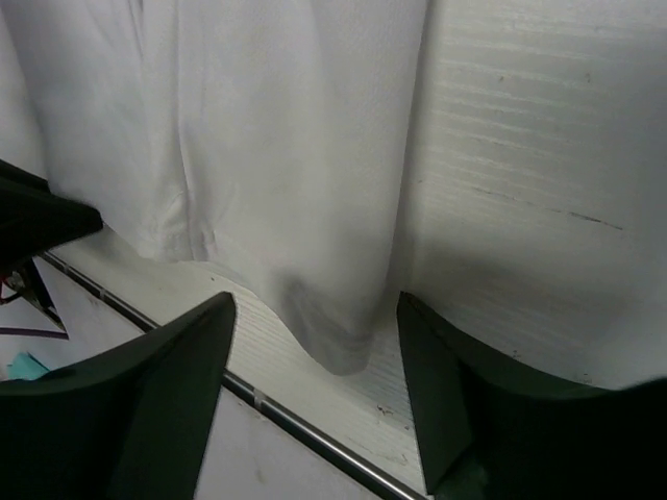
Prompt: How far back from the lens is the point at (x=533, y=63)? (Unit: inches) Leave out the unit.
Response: 3.7

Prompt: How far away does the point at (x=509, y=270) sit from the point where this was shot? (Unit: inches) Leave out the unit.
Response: 4.7

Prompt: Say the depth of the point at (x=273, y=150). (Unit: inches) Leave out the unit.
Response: 6.0

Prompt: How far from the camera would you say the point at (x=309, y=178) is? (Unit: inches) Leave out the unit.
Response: 5.8

